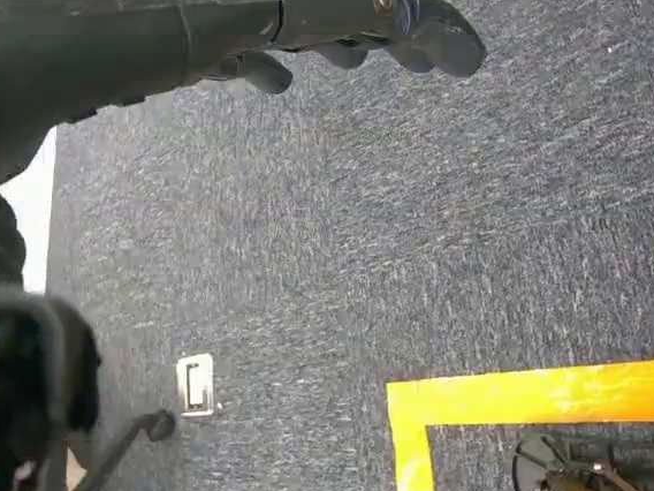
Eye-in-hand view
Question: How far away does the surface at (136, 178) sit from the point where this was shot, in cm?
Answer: 129 cm

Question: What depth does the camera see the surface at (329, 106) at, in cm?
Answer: 84 cm

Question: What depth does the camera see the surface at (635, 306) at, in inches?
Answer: 20 in

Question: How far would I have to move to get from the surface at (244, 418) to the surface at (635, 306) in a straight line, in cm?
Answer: 71 cm

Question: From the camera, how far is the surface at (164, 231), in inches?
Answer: 47 in

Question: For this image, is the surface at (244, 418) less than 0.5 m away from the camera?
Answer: No

